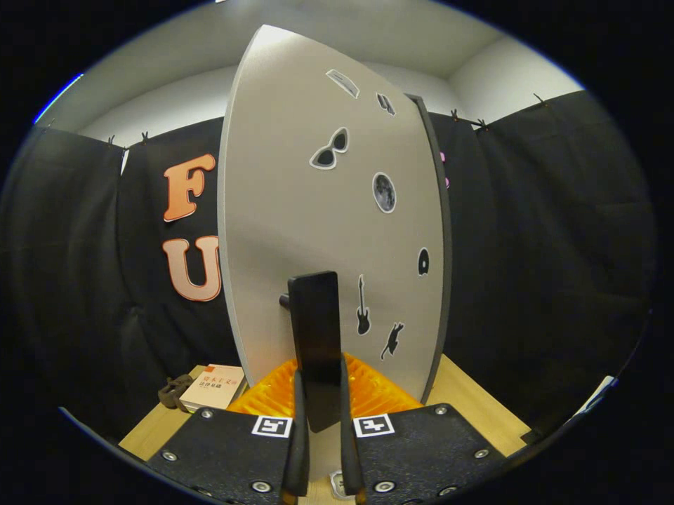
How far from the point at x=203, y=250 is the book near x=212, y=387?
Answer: 54 cm
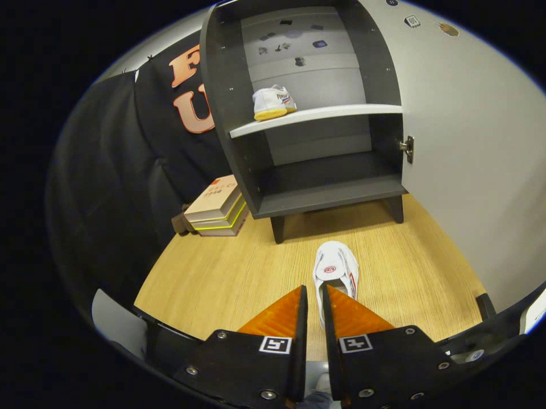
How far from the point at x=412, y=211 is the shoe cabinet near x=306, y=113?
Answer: 41 cm
